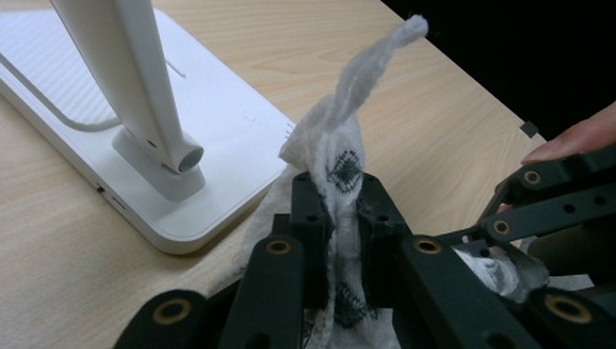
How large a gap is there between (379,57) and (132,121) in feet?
0.299

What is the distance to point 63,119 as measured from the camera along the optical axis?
14.8cm

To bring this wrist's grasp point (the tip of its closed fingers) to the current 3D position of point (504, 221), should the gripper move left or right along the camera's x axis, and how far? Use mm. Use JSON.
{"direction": "right", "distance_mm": 59}

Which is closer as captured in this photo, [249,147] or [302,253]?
[302,253]

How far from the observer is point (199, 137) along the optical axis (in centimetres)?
18.0

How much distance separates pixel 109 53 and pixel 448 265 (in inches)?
3.80

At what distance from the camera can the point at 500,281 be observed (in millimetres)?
106

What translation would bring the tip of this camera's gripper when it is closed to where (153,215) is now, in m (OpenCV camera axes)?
(-0.078, 0.011, 0.026)

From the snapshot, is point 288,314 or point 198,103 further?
point 198,103

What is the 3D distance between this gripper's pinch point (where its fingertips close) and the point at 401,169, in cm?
16.9

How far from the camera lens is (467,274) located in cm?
5.8

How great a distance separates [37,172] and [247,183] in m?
0.099

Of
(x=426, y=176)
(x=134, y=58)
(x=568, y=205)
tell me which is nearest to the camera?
(x=134, y=58)

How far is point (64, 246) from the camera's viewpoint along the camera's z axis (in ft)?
0.442

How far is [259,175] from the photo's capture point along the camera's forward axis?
7.12 inches

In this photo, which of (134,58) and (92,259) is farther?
(92,259)

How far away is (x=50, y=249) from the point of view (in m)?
0.132

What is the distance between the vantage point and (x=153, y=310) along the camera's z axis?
0.177ft

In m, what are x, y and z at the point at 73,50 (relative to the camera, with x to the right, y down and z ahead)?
(-0.129, -0.069, 0.172)

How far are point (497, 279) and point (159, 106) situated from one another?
12.3cm

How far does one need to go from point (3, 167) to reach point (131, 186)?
0.059 m

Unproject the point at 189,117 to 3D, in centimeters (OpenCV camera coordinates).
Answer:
(-7.0, -3.4, 18.6)

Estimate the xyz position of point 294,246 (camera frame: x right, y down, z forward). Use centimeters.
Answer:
(-0.3, 1.6, 6.8)

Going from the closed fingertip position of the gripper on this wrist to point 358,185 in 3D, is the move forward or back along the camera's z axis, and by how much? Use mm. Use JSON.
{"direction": "back", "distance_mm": 21}

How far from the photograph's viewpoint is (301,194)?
0.297 feet

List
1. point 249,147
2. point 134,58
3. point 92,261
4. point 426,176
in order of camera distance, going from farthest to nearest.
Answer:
point 426,176
point 249,147
point 92,261
point 134,58
